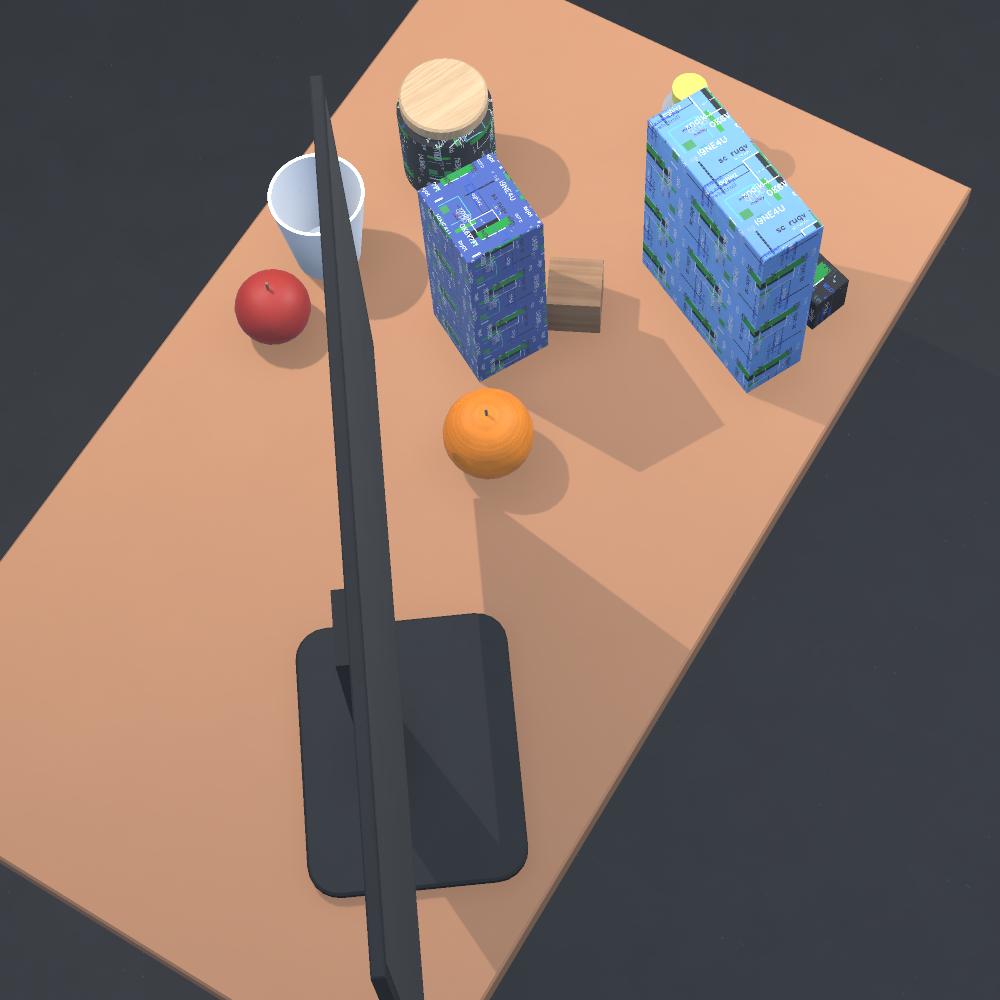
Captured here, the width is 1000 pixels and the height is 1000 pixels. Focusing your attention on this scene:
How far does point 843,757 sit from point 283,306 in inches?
37.90

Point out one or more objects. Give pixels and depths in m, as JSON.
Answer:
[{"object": "box", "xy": [485, 265], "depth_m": 1.712}, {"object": "jar", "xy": [443, 120], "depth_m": 1.853}]

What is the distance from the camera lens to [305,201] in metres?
1.905

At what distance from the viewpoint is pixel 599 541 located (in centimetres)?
180.7

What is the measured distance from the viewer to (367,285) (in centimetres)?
191.6

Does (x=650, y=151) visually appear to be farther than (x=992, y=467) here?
No

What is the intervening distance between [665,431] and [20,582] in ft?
1.792

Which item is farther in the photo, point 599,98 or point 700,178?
point 599,98

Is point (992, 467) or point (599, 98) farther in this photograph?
point (992, 467)

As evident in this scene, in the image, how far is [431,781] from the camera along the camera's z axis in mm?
1717

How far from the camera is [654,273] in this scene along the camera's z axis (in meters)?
1.902

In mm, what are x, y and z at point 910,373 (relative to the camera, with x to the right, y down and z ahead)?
(497, -153, 2681)

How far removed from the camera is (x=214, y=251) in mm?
2792

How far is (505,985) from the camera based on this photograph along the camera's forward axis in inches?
94.14

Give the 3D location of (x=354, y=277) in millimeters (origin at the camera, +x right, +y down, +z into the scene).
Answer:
(-101, -155, 1537)

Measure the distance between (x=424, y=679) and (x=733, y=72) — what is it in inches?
53.95

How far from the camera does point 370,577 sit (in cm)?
137.4

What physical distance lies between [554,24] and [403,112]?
23.7cm
